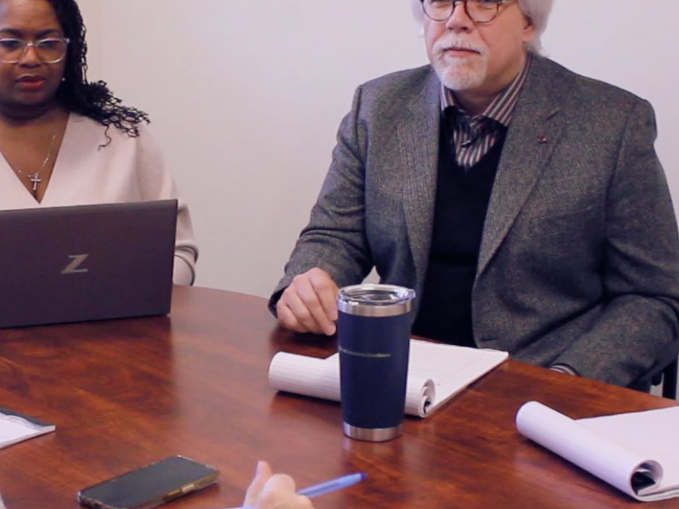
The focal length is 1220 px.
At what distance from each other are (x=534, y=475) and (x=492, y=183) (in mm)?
1050

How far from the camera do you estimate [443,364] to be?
1.81 meters

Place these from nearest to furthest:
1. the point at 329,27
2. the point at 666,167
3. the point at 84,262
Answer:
1. the point at 84,262
2. the point at 666,167
3. the point at 329,27

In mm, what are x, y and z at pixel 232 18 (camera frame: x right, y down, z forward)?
(-322, -714, 3678)

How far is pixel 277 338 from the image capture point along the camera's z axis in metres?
1.98

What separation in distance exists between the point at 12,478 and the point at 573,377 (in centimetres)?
82

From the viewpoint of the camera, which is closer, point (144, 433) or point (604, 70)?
point (144, 433)

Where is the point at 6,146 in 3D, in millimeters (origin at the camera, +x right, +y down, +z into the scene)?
(-729, -235, 2634)

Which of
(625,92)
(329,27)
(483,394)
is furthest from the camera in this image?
(329,27)

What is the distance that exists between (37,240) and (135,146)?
772 millimetres

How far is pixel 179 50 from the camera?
3844 millimetres

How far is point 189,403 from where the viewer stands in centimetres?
166

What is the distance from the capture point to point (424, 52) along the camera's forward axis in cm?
319

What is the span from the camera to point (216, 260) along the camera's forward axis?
155 inches

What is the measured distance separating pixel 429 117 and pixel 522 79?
0.65 ft

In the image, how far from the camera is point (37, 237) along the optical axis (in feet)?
6.41

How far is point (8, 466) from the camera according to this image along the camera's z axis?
1.44 m

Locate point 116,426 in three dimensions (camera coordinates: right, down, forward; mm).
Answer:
(-291, 224, 1578)

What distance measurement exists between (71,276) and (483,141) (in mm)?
887

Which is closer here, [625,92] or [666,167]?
[625,92]

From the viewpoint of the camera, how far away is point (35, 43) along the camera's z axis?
102 inches

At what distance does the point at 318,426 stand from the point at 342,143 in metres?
1.07

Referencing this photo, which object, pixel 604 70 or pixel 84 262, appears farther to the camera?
pixel 604 70
